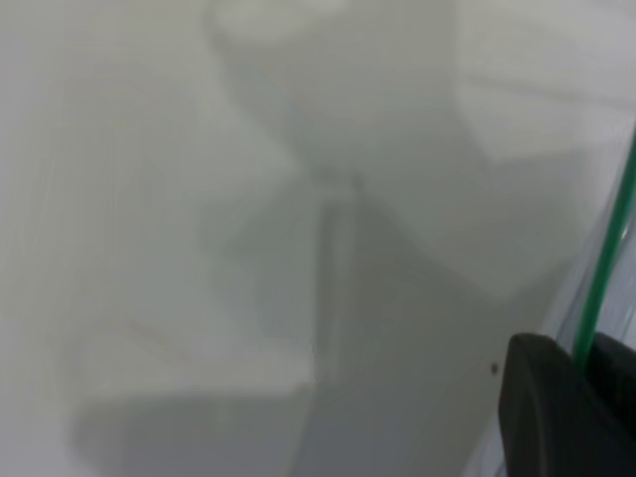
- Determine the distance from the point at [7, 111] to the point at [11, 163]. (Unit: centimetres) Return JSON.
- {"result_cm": 2.2}
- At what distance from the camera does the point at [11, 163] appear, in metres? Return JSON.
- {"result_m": 0.242}
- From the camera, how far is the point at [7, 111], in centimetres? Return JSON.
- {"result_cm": 24.6}
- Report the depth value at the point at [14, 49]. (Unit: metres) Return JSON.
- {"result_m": 0.251}
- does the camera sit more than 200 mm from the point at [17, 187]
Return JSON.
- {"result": true}
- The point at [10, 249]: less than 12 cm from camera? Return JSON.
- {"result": false}
